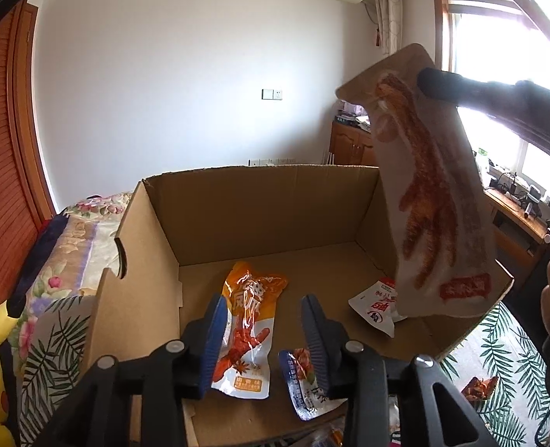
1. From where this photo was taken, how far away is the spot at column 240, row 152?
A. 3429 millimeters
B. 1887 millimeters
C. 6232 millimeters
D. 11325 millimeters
B
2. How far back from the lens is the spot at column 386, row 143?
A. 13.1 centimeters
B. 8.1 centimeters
A
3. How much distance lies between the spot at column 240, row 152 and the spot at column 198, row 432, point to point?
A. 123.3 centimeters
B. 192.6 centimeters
B
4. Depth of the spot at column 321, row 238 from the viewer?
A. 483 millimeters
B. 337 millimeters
B
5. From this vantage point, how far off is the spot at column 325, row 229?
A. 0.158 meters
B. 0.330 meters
B
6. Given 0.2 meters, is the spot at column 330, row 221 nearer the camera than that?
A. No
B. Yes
A
